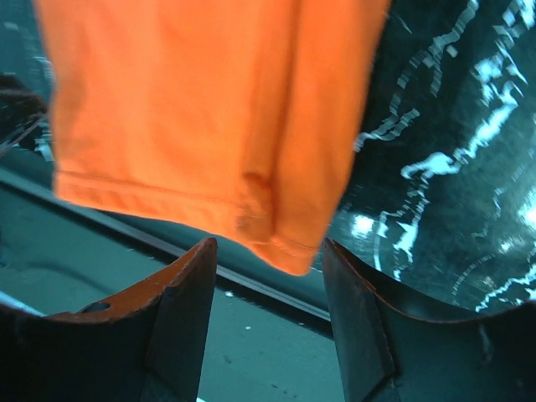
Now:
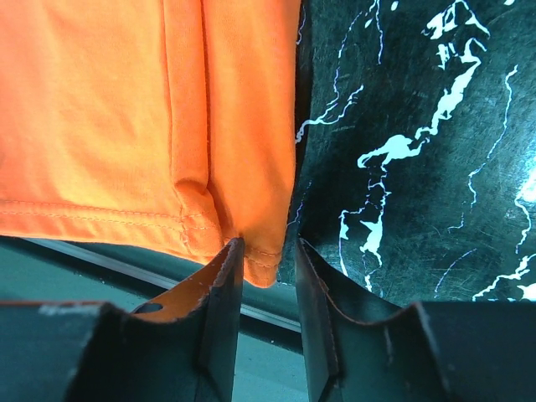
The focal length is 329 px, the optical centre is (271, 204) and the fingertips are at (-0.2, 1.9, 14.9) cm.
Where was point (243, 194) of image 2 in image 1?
[298, 191]
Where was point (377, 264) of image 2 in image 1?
[407, 261]
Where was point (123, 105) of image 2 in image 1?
[210, 105]
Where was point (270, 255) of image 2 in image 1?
[308, 247]
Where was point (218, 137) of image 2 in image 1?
[286, 140]
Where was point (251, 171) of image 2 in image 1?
[310, 171]
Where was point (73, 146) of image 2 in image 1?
[157, 135]
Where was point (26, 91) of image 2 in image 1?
[120, 83]
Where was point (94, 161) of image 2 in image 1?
[173, 149]
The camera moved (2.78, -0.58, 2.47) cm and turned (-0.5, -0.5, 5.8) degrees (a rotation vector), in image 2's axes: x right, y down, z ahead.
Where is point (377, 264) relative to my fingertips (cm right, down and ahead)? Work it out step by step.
Same point in image 1: (407, 261)
Lens distortion: small
Corrected for the turn = (407, 261) rotated by (0.5, 0.5, -5.8) degrees = (415, 244)
Disparity in x = 415 - 377 = 38 px
Pixels from centre = 415 - 271 = 144 px
Depth = (focal length * move right - pixels from centre * move ahead) / disparity = (329 * 2.78 - 144 * 2.47) / 38 = (914.62 - 355.68) / 38 = 558.94 / 38 = 14.7 cm
Right of the camera = (x - centre x) * depth / focal length = (377 - 271) * 14.7 / 329 = 4.7 cm
Down from the camera = (y - centre y) * depth / focal length = (264 - 204) * 14.7 / 329 = 2.7 cm
Offset = (right, down, depth) - fingertips = (4.7, 2.7, 14.7) - (-0.2, 1.9, 14.9) = (4.9, 0.8, -0.2) cm
Between the fingers? maybe
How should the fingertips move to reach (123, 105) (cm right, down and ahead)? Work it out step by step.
Same point in image 1: (210, 105)
Lens distortion: small
Corrected for the turn = (210, 105) rotated by (0.5, 0.5, -5.8) degrees = (203, 109)
Disparity in x = 203 - 123 = 80 px
Pixels from centre = 203 - 271 = -68 px
Depth = (focal length * move right - pixels from centre * move ahead) / disparity = (329 * 2.78 - (-68) * 2.47) / 80 = (914.62 - (-167.96)) / 80 = 1082.58 / 80 = 13.5 cm
Right of the camera = (x - centre x) * depth / focal length = (123 - 271) * 13.5 / 329 = -6.1 cm
Down from the camera = (y - centre y) * depth / focal length = (105 - 204) * 13.5 / 329 = -4.1 cm
Offset = (right, down, depth) - fingertips = (-6.1, -4.1, 13.5) - (-0.2, 1.9, 14.9) = (-5.9, -6.0, -1.4) cm
Between the fingers? no
